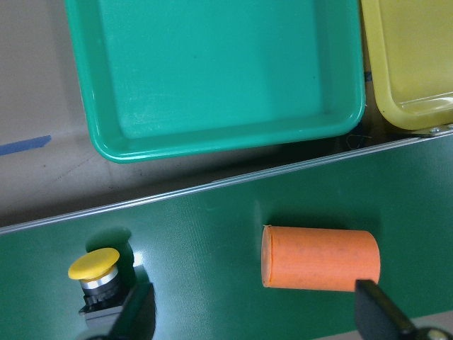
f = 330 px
[INFO] remaining end effector advance to the orange cylinder seen at (301, 258): 8 cm
[INFO] gripper tip distance to the yellow cap seen at (95, 263): 15 cm
[INFO] lateral correction for the orange cylinder seen at (301, 258): right
